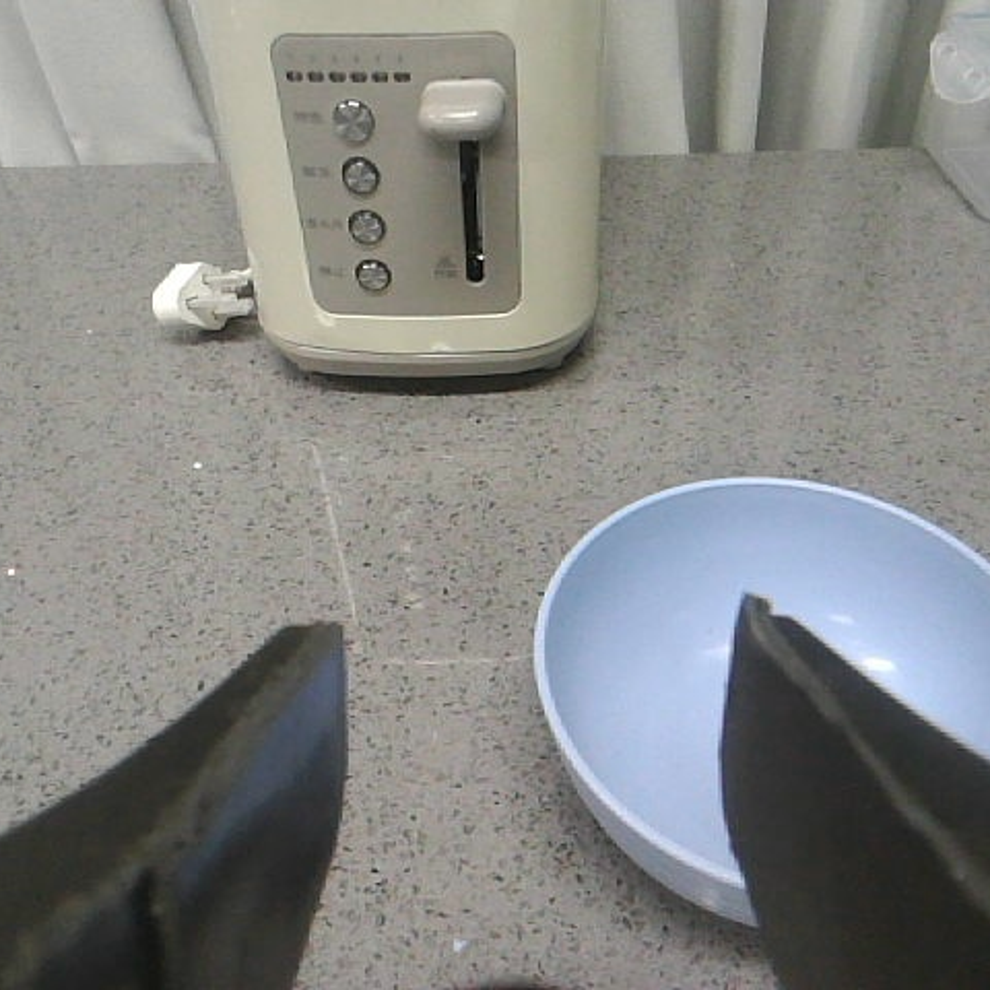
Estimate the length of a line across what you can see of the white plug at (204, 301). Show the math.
Actual size ≈ 3.0 cm
Opposite edges: (204, 262), (204, 328)
Size in the image = 328 - 262 = 66 px
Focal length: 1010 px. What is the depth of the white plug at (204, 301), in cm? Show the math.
Distance = focal length * actual size / size in the image = 1010 * 3.0 / 66 = 45.9 cm
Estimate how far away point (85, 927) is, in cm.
6.3
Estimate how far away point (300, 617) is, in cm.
34.4
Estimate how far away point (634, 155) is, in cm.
63.1
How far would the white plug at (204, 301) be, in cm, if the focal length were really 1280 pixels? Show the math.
Distance = focal length * actual size / size in the image = 1280 * 3.0 / 66 = 58.2 cm
